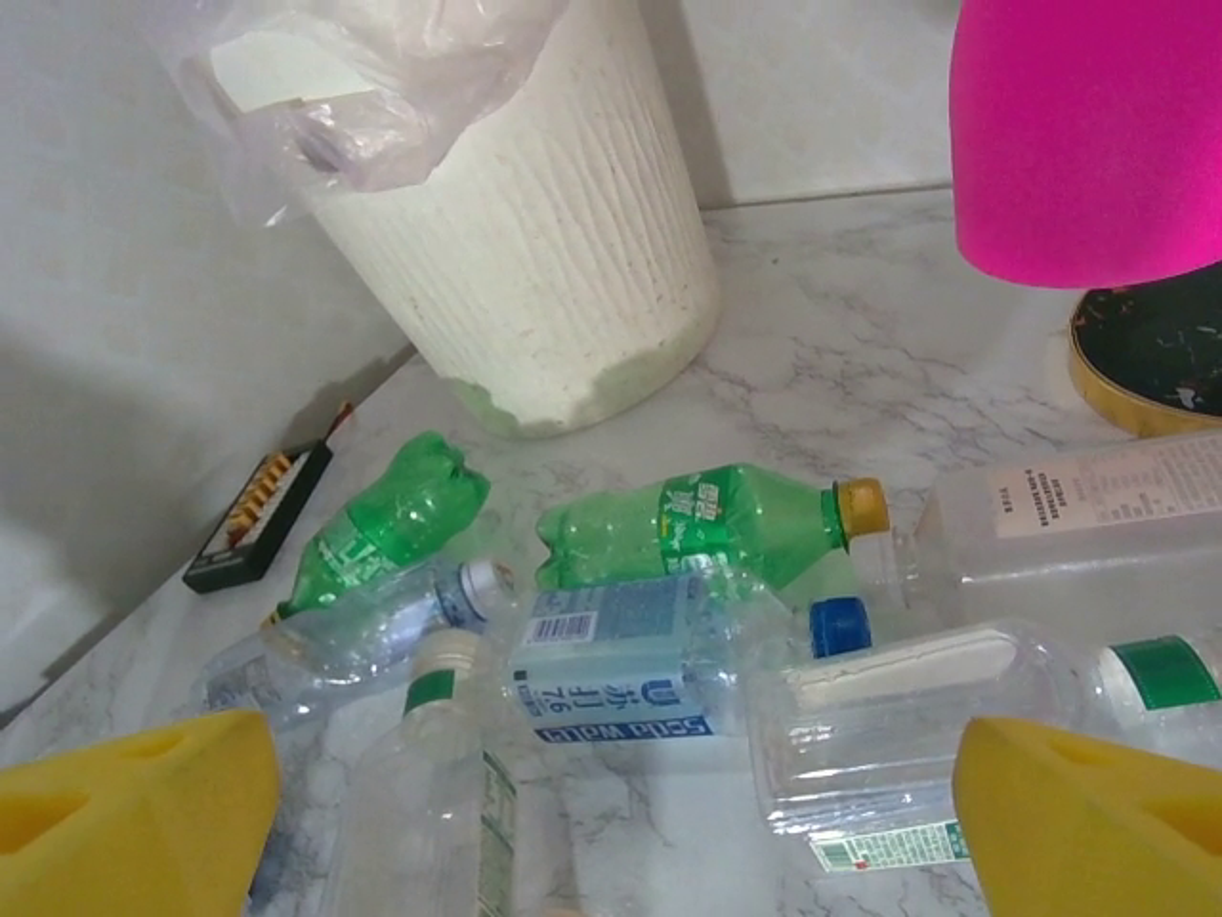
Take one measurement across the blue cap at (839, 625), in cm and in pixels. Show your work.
Actual size ≈ 2.1 cm
Opposite edges: (811, 630), (867, 621)
Size in pixels = √((867 - 811)² + (630 - 621)²) = 57 px
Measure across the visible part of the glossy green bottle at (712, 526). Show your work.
Actual size ≈ 16.0 cm
Opposite edges: (537, 525), (886, 528)
Size in pixels = √((886 - 537)² + (528 - 525)²) = 349 px
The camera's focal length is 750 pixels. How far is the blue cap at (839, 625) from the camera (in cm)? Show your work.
Depth = focal length · actual size / size in pixels = 750 · 2.1 / 57 = 27.6 cm
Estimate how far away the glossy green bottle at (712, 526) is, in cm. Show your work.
Depth = focal length · actual size / size in pixels = 750 · 16.0 / 349 = 34.4 cm
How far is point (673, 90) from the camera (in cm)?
63.7
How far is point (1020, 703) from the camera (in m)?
0.221
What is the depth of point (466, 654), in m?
0.350
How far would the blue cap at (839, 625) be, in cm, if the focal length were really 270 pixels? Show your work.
Depth = focal length · actual size / size in pixels = 270 · 2.1 / 57 = 9.9 cm
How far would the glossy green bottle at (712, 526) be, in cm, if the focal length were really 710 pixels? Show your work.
Depth = focal length · actual size / size in pixels = 710 · 16.0 / 349 = 32.6 cm
